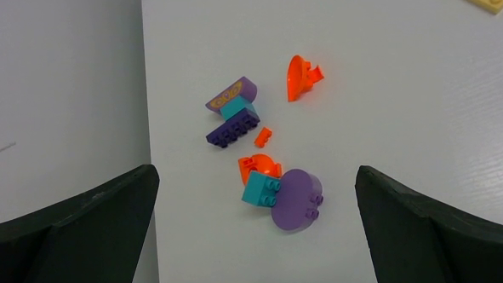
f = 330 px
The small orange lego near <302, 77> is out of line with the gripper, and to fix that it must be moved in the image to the left.
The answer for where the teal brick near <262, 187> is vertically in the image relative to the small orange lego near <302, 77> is down.
